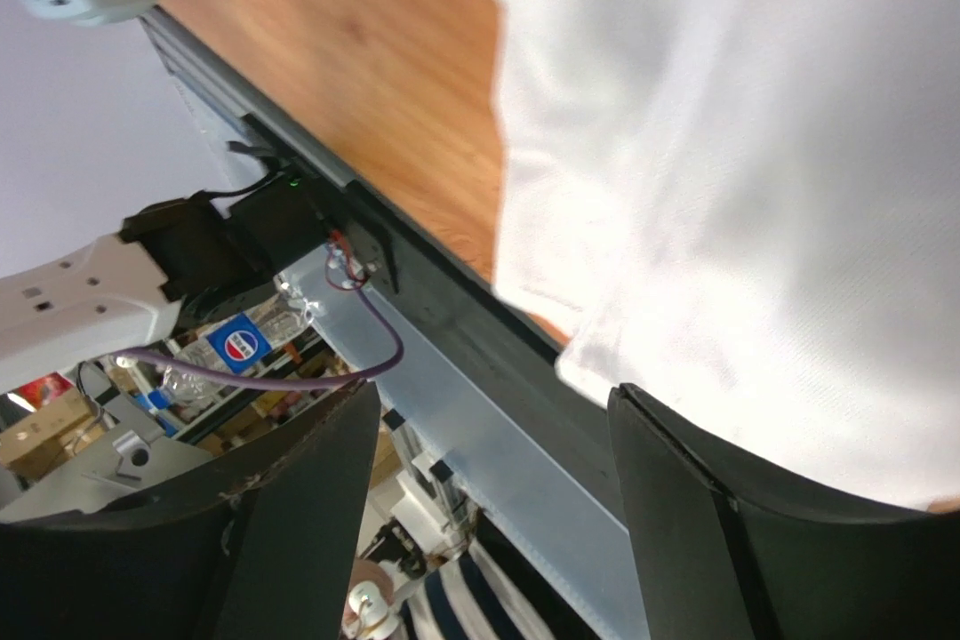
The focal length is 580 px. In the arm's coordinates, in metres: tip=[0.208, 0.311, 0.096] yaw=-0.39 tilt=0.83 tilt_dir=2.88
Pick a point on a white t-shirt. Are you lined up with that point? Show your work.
White t-shirt: at (799, 201)
Spot straight below the gripper: (686, 222)
Error right in the picture ≈ 0.026 m
Error up in the picture ≈ 0.028 m
Picture right, in the arm's axes = (cos(yaw), sin(yaw)) = (cos(-0.39), sin(-0.39)) = (0.925, -0.380)
Picture up, in the arm's axes = (-sin(yaw), cos(yaw)) = (0.380, 0.925)
Move = error right × picture right + error up × picture up = 0.026 × (0.925, -0.380) + 0.028 × (0.380, 0.925) = (0.035, 0.016) m
New position = tip + move = (0.208, 0.311) + (0.035, 0.016) = (0.243, 0.327) m
Length of the move = √(0.035² + 0.016²) = 0.038 m
Lined up (within 0.02 m)? 0.038 ≥ 0.02, so no
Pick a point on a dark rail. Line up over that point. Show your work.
Dark rail: at (465, 314)
Spot straight below the gripper: (686, 222)
Error right in the picture ≈ -0.122 m
Error up in the picture ≈ -0.183 m
Picture right, in the arm's axes = (cos(yaw), sin(yaw)) = (cos(-0.39), sin(-0.39)) = (0.925, -0.380)
Picture up, in the arm's axes = (-sin(yaw), cos(yaw)) = (0.380, 0.925)
Move = error right × picture right + error up × picture up = -0.122 × (0.925, -0.380) + (-0.183) × (0.380, 0.925) = (-0.182, -0.123) m
New position = tip + move = (0.208, 0.311) + (-0.182, -0.123) = (0.026, 0.188) m
Length of the move = √((-0.182)² + (-0.123)²) = 0.220 m
Already lined up (within 0.02 m)? 0.220 ≥ 0.02, so no
